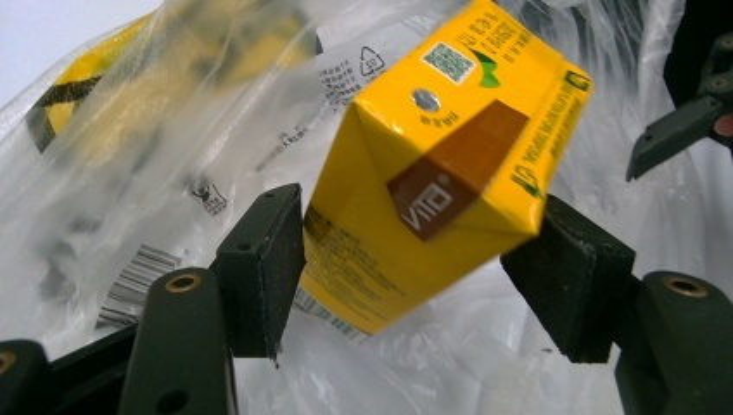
Q: Camera-to-point [66, 201] range? In mm, please. Just the number.
A: 117
Q: Based on this photo, what's the distance between point [66, 201] and point [616, 325]? In mm, please. Just the number.
A: 152
Q: How far off is point [592, 61] from whoever took this picture? In mm, please. Just the number.
A: 207
